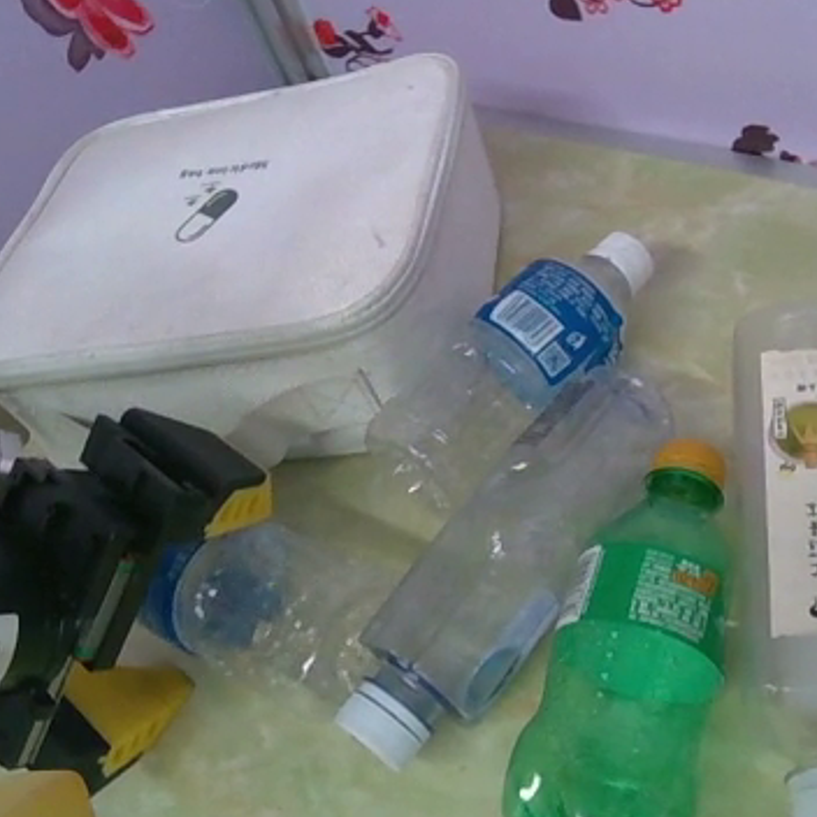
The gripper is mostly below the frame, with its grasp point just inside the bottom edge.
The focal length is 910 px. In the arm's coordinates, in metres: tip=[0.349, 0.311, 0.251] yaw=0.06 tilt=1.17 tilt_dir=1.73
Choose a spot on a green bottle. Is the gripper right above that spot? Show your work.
Green bottle: pixel (599, 783)
Going straight down, the gripper lands: below the picture
Error right in the picture ≈ -0.024 m
Error up in the picture ≈ 0.074 m
Picture right, in the arm's axes = (cos(yaw), sin(yaw)) = (cos(0.06), sin(0.06)) = (0.998, 0.060)
Picture up, in the arm's axes = (-sin(yaw), cos(yaw)) = (-0.060, 0.998)
Move = error right × picture right + error up × picture up = -0.024 × (0.998, 0.060) + 0.074 × (-0.060, 0.998) = (-0.028, 0.072) m
Target = tip + move = (0.349, 0.311) + (-0.028, 0.072) = (0.321, 0.383) m
Distance to move = √((-0.028)² + 0.072²) = 0.077 m
Lined up (within 0.02 m)? 0.077 ≥ 0.02, so no
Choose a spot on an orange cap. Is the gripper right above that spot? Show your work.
Orange cap: pixel (688, 453)
Going straight down, the gripper lands: below the picture
Error right in the picture ≈ 0.019 m
Error up in the picture ≈ 0.201 m
Picture right, in the arm's axes = (cos(yaw), sin(yaw)) = (cos(0.06), sin(0.06)) = (0.998, 0.060)
Picture up, in the arm's axes = (-sin(yaw), cos(yaw)) = (-0.060, 0.998)
Move = error right × picture right + error up × picture up = 0.019 × (0.998, 0.060) + 0.201 × (-0.060, 0.998) = (0.007, 0.202) m
Target = tip + move = (0.349, 0.311) + (0.007, 0.202) = (0.356, 0.513) m
Distance to move = √(0.007² + 0.202²) = 0.202 m
Lined up (within 0.02 m)? 0.202 ≥ 0.02, so no
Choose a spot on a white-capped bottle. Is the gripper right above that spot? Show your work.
White-capped bottle: pixel (553, 326)
Going straight down, the gripper lands: below the picture
Error right in the picture ≈ -0.029 m
Error up in the picture ≈ 0.271 m
Picture right, in the arm's axes = (cos(yaw), sin(yaw)) = (cos(0.06), sin(0.06)) = (0.998, 0.060)
Picture up, in the arm's axes = (-sin(yaw), cos(yaw)) = (-0.060, 0.998)
Move = error right × picture right + error up × picture up = -0.029 × (0.998, 0.060) + 0.271 × (-0.060, 0.998) = (-0.045, 0.269) m
Target = tip + move = (0.349, 0.311) + (-0.045, 0.269) = (0.304, 0.580) m
Distance to move = √((-0.045)² + 0.269²) = 0.273 m
Lined up (within 0.02 m)? 0.273 ≥ 0.02, so no
